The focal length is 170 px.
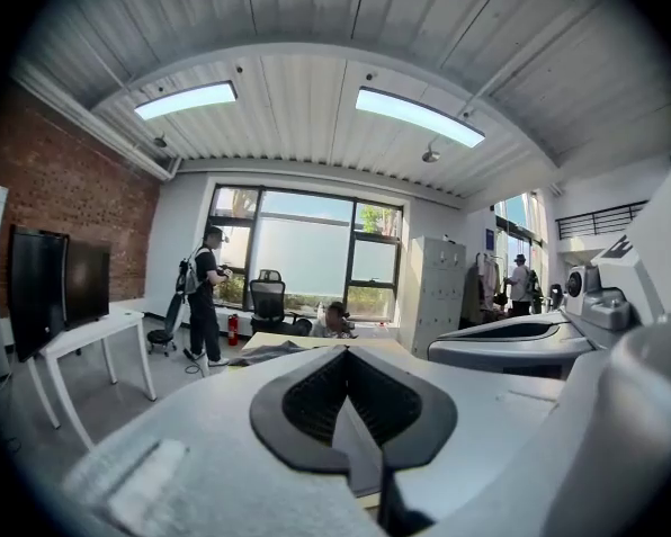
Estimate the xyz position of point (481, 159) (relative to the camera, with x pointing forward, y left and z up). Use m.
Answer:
(1.506, -1.847, 1.396)

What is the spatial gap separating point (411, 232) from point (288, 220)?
80.94 inches

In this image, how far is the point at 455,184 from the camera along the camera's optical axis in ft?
7.38

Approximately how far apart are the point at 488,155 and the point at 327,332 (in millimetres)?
2913

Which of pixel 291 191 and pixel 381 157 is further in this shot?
pixel 291 191

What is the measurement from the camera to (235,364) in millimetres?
656

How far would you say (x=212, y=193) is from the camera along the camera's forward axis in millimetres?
2477

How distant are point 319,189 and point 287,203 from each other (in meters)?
0.59

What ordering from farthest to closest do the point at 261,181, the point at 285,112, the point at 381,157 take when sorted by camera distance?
1. the point at 261,181
2. the point at 381,157
3. the point at 285,112

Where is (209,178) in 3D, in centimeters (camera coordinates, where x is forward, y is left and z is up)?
(230.7, 212.9, 149.9)

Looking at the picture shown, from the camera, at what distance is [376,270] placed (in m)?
2.88

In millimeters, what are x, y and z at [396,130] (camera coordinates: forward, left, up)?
(1480, -659, 1523)

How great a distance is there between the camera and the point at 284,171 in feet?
7.59

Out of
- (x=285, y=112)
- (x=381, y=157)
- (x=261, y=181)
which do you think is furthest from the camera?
(x=261, y=181)

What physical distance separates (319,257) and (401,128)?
213.3 cm

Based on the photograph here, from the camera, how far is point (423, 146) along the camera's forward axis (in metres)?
1.64

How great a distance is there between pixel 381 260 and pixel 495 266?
85.21 inches

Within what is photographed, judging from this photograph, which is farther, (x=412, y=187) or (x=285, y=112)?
(x=412, y=187)

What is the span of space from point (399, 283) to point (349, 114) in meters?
2.50

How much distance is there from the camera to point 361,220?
285.8 cm

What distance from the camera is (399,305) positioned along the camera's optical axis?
2699 mm

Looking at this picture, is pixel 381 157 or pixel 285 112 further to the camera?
pixel 381 157

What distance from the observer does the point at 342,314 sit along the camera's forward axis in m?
1.88
